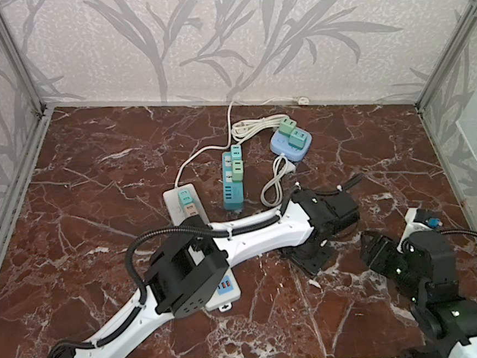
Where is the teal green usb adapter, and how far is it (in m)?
(297, 137), 1.075 m
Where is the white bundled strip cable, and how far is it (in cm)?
(241, 129), 115.4 cm
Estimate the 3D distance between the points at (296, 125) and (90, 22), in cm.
61.9
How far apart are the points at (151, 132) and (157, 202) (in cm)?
24.0
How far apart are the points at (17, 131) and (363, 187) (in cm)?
99.3
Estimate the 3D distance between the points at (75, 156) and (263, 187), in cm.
53.3
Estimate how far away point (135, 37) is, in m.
1.10
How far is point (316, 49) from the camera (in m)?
1.15
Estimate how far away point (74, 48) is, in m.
1.14
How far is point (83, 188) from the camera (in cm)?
106.2
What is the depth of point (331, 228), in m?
0.69
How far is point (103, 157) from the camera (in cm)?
112.3
